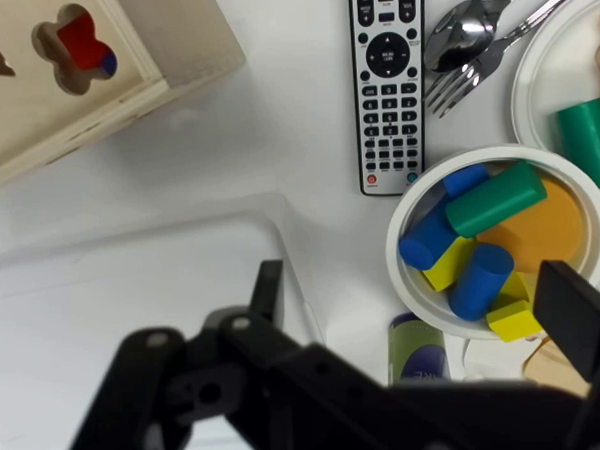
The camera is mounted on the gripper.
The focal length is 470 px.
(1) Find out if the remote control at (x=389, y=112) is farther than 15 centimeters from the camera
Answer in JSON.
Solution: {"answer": true}
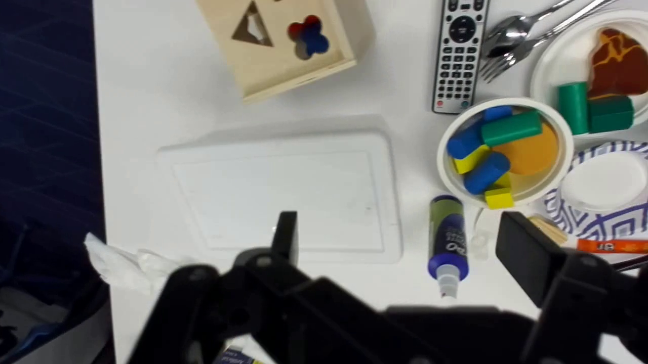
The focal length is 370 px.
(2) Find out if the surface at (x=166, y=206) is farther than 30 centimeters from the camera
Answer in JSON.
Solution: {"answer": true}
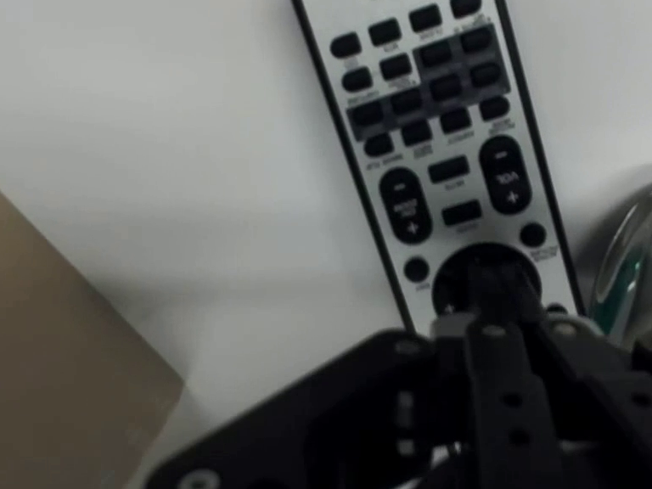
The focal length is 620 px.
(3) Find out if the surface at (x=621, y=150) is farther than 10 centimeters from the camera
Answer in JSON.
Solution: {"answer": true}
